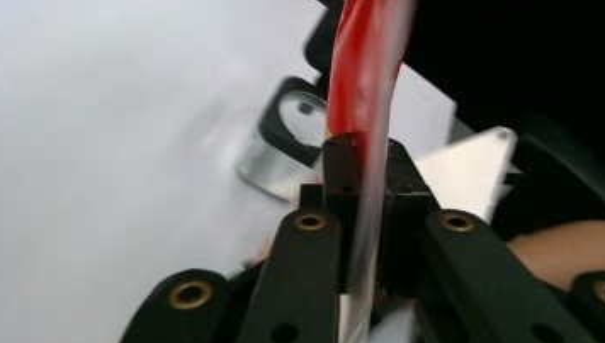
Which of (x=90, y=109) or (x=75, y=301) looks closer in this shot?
(x=75, y=301)

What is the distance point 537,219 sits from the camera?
0.555 metres

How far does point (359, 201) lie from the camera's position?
8.4 centimetres

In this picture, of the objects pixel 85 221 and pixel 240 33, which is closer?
pixel 85 221

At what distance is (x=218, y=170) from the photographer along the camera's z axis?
0.343m

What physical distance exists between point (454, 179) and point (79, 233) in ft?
0.835

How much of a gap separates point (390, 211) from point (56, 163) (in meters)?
0.291

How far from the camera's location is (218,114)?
1.223 feet

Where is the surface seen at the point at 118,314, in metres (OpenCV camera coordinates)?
(-0.124, 0.097, 0.258)

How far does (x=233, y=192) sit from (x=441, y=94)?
38.8 centimetres

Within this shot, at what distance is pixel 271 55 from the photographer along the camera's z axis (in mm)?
446

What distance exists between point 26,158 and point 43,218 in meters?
0.049

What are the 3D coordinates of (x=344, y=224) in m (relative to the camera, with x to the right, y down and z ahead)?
(0.010, 0.012, 0.084)

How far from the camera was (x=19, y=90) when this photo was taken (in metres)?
0.301

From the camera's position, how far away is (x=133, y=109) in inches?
13.20

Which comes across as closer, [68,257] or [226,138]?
[68,257]

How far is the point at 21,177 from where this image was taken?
273mm

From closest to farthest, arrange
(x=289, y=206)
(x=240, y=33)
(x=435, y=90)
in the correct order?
(x=289, y=206) < (x=240, y=33) < (x=435, y=90)

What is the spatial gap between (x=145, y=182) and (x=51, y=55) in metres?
0.142

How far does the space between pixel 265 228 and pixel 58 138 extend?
0.179m

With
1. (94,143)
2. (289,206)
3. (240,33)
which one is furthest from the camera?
(240,33)

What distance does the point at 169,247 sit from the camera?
293 mm

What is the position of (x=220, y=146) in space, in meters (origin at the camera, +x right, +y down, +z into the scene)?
(-0.078, -0.024, 0.356)
